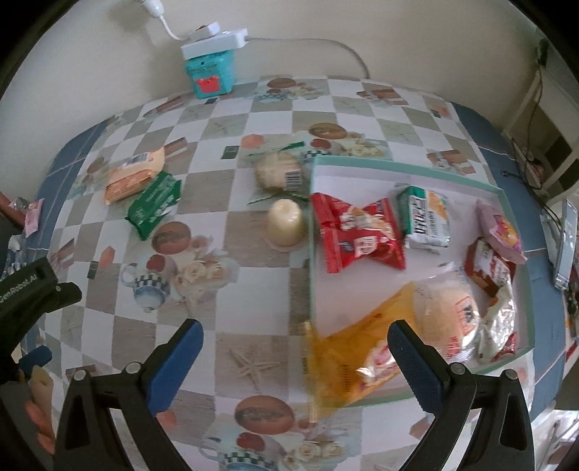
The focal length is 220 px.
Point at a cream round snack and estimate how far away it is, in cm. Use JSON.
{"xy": [286, 223], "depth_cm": 19.1}
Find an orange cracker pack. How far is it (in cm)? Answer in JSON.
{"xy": [136, 174], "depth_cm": 22.7}
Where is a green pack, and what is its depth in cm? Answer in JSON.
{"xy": [156, 205], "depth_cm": 21.1}
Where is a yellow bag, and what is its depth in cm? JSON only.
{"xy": [358, 362], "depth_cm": 12.4}
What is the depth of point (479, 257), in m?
0.181
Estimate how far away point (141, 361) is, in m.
0.175
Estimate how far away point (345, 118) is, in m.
0.291
